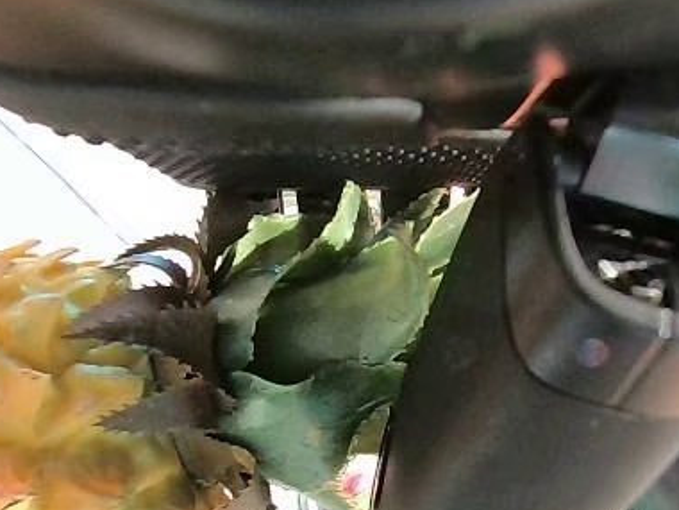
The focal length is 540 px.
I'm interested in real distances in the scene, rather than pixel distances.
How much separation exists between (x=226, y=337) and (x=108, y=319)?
0.017 meters

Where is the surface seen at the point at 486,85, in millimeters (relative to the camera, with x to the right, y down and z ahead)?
(15, -17, 58)

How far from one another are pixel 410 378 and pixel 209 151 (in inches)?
1.64

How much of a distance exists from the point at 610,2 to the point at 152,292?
0.235ft

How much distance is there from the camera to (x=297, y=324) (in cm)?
8.8

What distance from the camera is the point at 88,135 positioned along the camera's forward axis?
6.7 centimetres

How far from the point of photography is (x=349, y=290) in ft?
0.288

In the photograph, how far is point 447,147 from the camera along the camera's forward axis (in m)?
0.073

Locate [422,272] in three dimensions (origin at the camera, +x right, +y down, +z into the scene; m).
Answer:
(0.013, 0.003, 0.088)

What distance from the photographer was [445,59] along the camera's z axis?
0.056 metres

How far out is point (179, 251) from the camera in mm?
101

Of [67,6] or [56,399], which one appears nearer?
[67,6]

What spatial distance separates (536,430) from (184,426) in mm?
53

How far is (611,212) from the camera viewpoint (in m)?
0.056

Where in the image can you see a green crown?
(293, 339)

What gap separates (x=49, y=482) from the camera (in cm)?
7.6

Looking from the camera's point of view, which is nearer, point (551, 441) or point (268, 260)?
point (551, 441)
